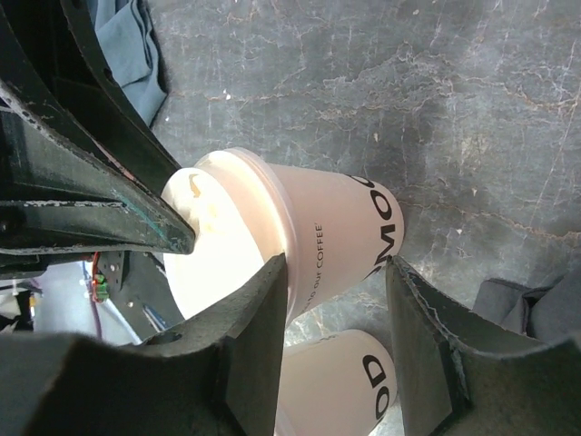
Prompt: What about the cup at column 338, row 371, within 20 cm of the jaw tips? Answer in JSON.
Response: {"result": true}

